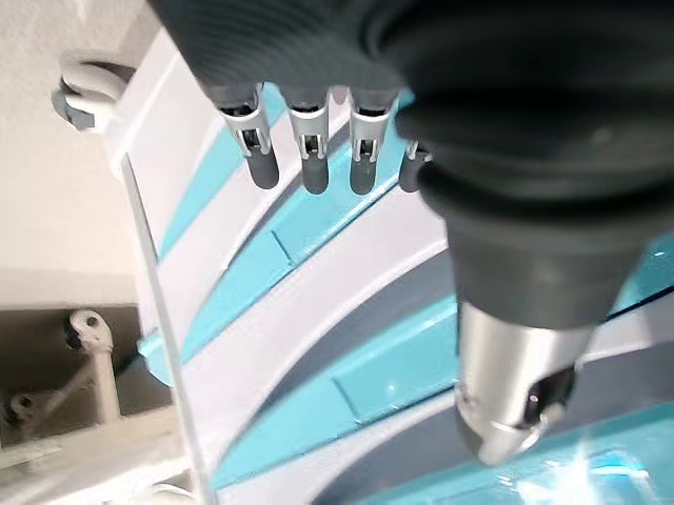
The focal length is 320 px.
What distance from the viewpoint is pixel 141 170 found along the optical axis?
0.34 metres

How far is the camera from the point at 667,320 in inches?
3.80

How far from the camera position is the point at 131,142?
0.37 metres

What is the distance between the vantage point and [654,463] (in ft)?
0.31

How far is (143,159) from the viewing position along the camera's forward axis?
34.2 centimetres
